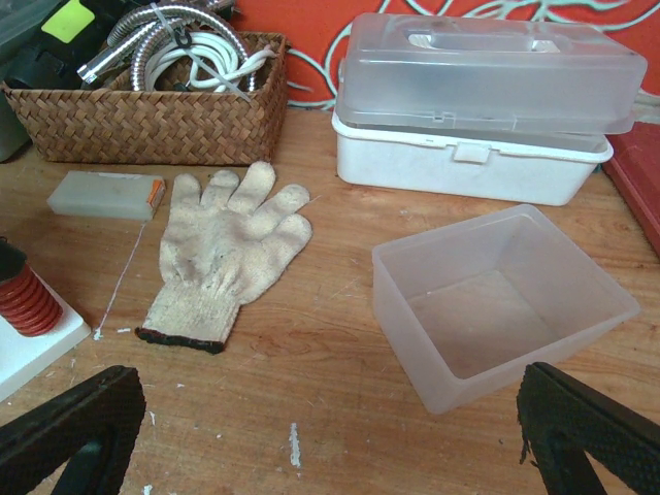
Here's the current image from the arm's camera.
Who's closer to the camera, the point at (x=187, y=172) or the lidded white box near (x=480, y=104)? lidded white box near (x=480, y=104)
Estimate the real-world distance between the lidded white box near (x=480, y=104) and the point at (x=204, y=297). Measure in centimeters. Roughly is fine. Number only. 29
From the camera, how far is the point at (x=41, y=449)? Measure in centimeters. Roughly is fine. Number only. 6
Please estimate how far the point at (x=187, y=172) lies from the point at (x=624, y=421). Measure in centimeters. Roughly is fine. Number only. 44
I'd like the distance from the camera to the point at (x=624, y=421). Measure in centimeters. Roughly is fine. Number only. 6
